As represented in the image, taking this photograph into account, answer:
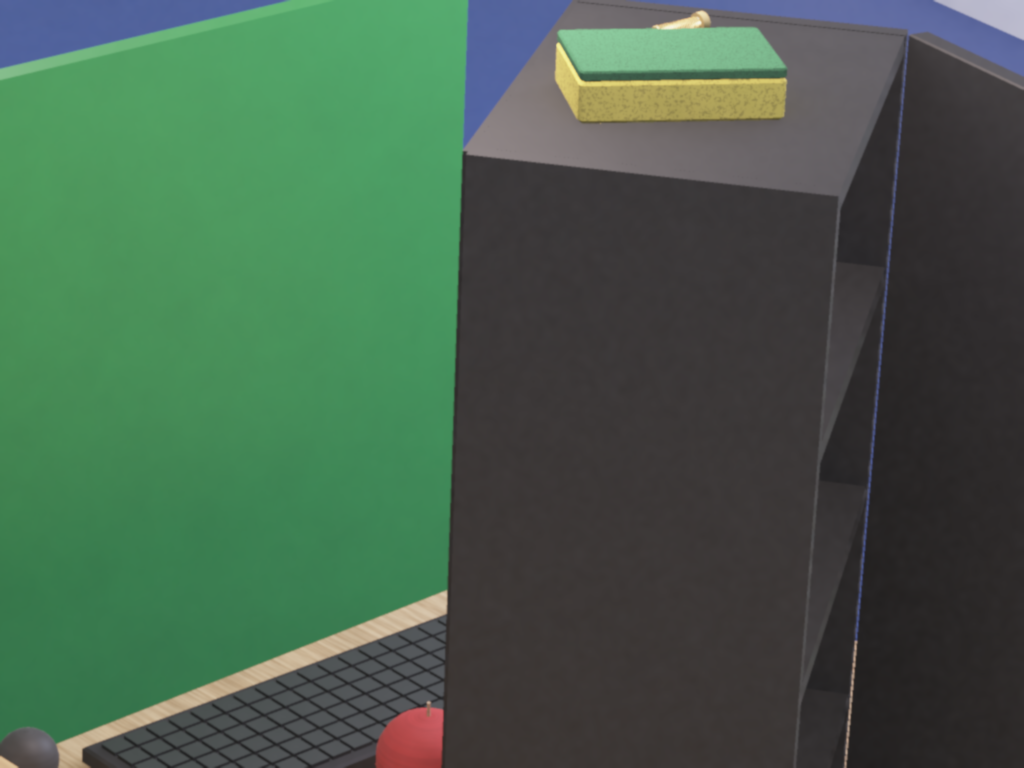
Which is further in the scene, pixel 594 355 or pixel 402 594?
pixel 402 594

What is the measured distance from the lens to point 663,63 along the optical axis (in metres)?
1.896

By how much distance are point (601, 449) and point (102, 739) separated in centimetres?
69.4

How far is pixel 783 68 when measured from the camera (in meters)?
1.896

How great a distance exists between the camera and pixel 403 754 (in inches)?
92.71

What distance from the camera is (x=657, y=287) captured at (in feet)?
6.044

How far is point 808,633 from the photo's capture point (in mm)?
1986

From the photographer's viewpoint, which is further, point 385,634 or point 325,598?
point 325,598

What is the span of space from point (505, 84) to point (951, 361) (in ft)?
14.603

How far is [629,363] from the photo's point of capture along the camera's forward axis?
186.2 centimetres

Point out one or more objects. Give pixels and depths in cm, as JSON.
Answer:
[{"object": "sponge", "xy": [670, 75], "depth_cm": 188.6}]

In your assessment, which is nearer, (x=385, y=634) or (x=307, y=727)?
(x=307, y=727)

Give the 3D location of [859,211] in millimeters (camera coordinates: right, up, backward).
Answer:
(207, 103, -2103)

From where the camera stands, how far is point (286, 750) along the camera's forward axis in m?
2.420

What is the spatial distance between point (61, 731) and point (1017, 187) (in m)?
1.038

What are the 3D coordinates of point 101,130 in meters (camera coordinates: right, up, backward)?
(-0.298, 0.184, -2.563)

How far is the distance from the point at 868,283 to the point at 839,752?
0.333 meters

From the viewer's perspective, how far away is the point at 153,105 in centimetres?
259.1
